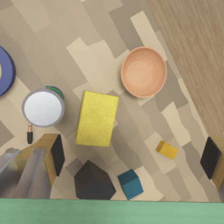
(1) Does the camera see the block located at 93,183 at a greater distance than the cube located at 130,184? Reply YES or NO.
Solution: NO
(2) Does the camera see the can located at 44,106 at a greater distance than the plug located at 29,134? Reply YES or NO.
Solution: NO
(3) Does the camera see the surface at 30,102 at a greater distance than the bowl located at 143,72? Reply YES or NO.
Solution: NO
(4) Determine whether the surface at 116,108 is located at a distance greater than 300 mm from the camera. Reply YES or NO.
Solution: YES
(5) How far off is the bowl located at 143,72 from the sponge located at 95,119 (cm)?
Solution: 15.8 cm
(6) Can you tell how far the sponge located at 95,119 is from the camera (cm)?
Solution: 35.1 cm
